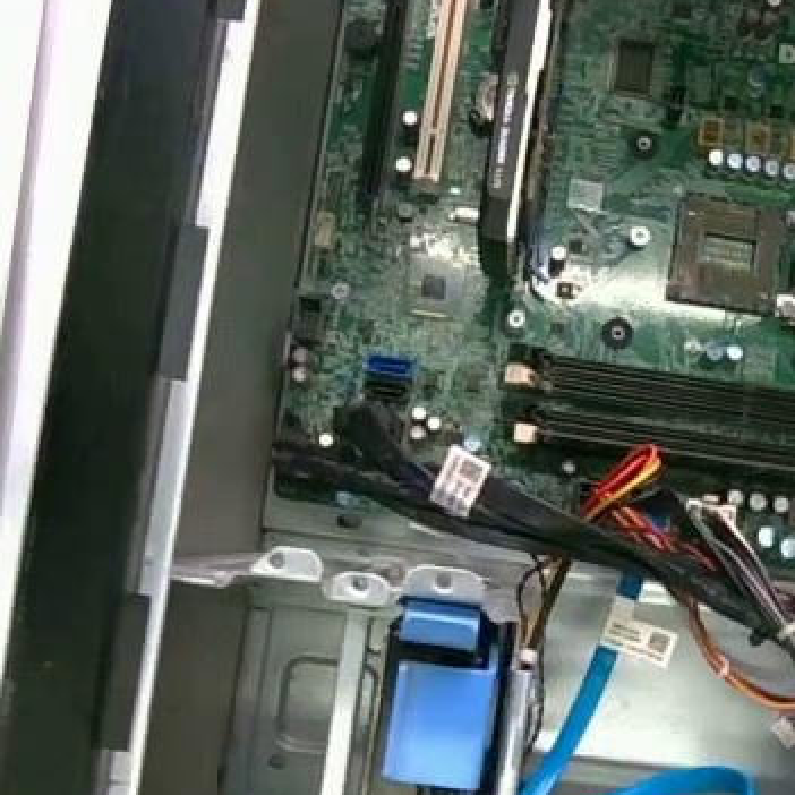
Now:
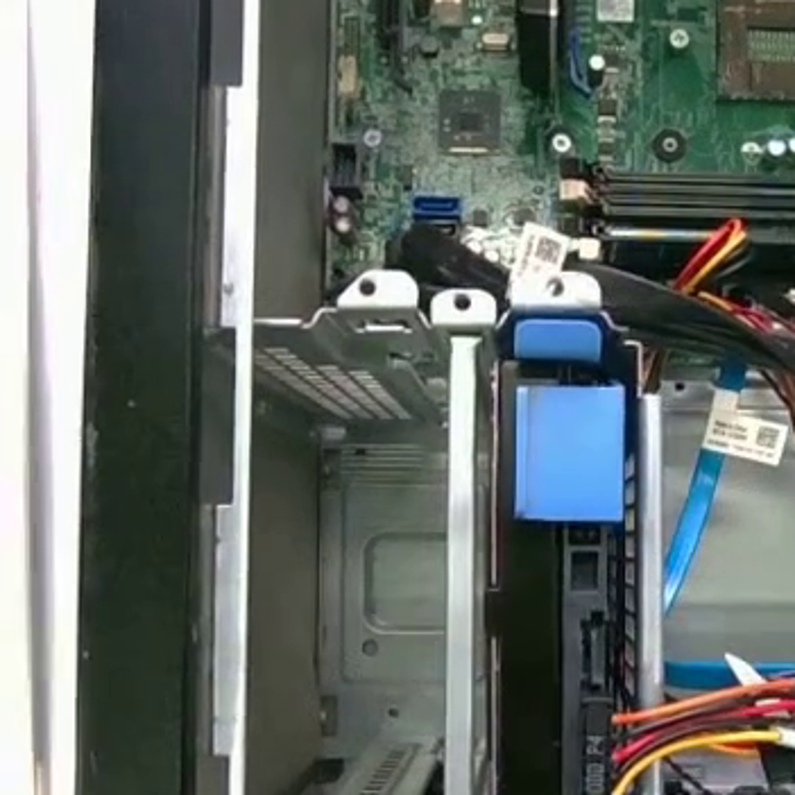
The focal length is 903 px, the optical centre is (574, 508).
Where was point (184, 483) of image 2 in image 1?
[87, 739]
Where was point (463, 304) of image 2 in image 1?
[360, 585]
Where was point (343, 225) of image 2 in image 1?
[299, 374]
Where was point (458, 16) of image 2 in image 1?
[436, 188]
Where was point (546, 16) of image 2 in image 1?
[504, 242]
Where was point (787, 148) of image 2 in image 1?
[724, 353]
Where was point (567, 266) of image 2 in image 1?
[487, 484]
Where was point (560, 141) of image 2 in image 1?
[516, 317]
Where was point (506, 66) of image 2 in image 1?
[474, 240]
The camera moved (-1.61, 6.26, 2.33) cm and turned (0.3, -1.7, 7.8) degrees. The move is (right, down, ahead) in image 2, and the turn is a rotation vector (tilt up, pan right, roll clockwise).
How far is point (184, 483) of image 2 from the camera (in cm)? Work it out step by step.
In image 1: (87, 739)
Lens distortion: small
With the camera's turn undone = (87, 739) rotated by (-0.3, 1.7, -7.8) degrees = (156, 802)
Shift in y = 802 - 483 = 319 px
Pixels from centre = 802 - 508 = 294 px
Depth = (focal length * move down - pixels from centre * move ahead) / shift = (903 * 6.26 - 294 * 2.33) / 319 = (5652.78 - 685.02) / 319 = 4967.76 / 319 = 15.6 cm
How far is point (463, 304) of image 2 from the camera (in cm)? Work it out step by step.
In image 1: (360, 585)
Lens distortion: small
With the camera's turn undone = (360, 585) rotated by (-0.3, 1.7, -7.8) degrees = (401, 616)
Shift in y = 616 - 304 = 312 px
Pixels from centre = 616 - 508 = 108 px
Depth = (focal length * move down - pixels from centre * move ahead) / shift = (903 * 6.26 - 108 * 2.33) / 312 = (5652.78 - 251.64) / 312 = 5401.14 / 312 = 17.3 cm
